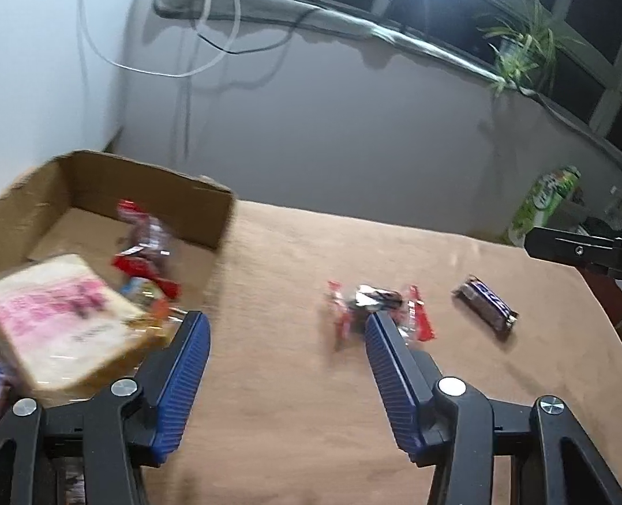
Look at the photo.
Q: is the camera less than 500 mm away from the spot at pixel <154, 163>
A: No
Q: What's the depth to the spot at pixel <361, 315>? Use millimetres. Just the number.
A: 274
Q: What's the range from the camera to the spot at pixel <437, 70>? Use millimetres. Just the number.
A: 658
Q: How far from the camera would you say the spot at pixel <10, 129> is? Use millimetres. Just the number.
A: 257
